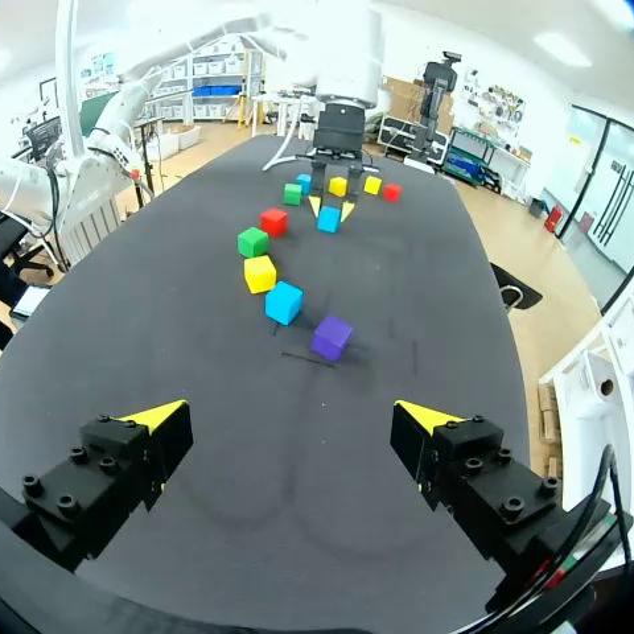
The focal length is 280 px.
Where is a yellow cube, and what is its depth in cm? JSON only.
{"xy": [259, 271], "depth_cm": 31.8}
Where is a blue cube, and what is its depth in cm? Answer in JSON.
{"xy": [283, 304], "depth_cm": 29.3}
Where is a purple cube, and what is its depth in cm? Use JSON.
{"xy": [333, 333], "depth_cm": 27.0}
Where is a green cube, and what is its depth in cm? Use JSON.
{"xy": [254, 241], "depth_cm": 35.9}
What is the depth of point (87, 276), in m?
0.328
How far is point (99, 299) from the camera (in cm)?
30.3
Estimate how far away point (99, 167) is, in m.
0.526
